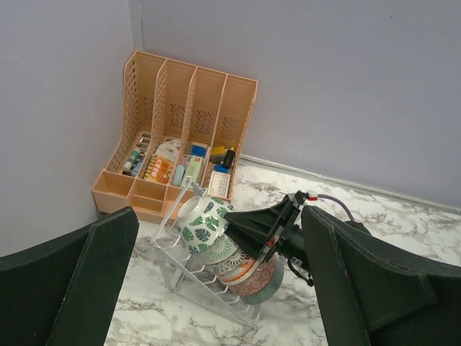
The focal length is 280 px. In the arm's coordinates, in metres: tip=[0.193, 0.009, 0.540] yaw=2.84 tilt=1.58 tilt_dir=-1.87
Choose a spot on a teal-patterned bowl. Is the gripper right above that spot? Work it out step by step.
Teal-patterned bowl: pixel (220, 249)
Spot straight below the gripper: below the image
Gap right in the image ≈ 0.047 m
Gap up in the image ≈ 0.139 m
Image right, in the arm's axes = (cos(yaw), sin(yaw)) = (cos(2.84), sin(2.84)) = (-0.955, 0.297)
Image up, in the arm's axes = (-sin(yaw), cos(yaw)) = (-0.297, -0.955)
Move = gap right × image right + gap up × image up = 0.047 × (-0.955, 0.297) + 0.139 × (-0.297, -0.955) = (-0.086, -0.119) m
Target = tip + move = (0.193, 0.009) + (-0.086, -0.119) = (0.107, -0.110) m
Distance to move = √((-0.086)² + (-0.119)²) = 0.147 m
Lined up (within 0.02 m)? 0.147 ≥ 0.02, so no
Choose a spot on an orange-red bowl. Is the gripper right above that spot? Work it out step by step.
Orange-red bowl: pixel (246, 271)
Spot straight below the gripper: below the image
Gap right in the image ≈ 0.103 m
Gap up in the image ≈ 0.122 m
Image right, in the arm's axes = (cos(yaw), sin(yaw)) = (cos(2.84), sin(2.84)) = (-0.955, 0.297)
Image up, in the arm's axes = (-sin(yaw), cos(yaw)) = (-0.297, -0.955)
Move = gap right × image right + gap up × image up = 0.103 × (-0.955, 0.297) + 0.122 × (-0.297, -0.955) = (-0.135, -0.086) m
Target = tip + move = (0.193, 0.009) + (-0.135, -0.086) = (0.058, -0.077) m
Distance to move = √((-0.135)² + (-0.086)²) = 0.160 m
Lined up (within 0.02 m)? 0.160 ≥ 0.02, so no
